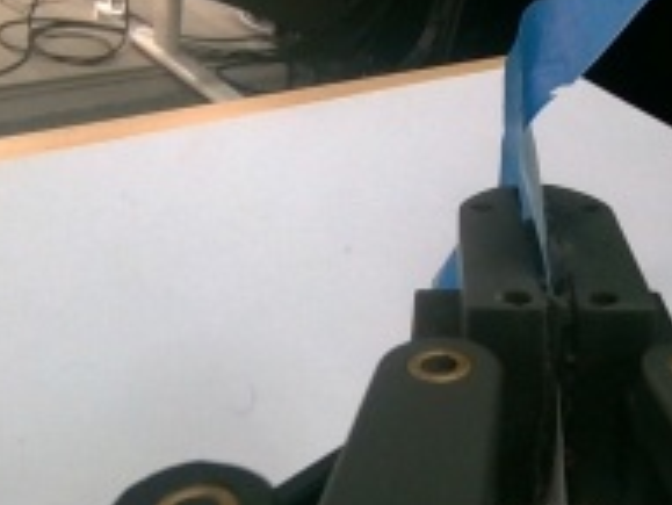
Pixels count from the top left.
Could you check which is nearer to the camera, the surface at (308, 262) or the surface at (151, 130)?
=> the surface at (308, 262)
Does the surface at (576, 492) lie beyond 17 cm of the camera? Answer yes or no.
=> no
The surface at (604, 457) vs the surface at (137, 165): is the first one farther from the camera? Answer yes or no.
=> no
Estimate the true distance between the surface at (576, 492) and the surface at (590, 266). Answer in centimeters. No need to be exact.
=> 3 cm
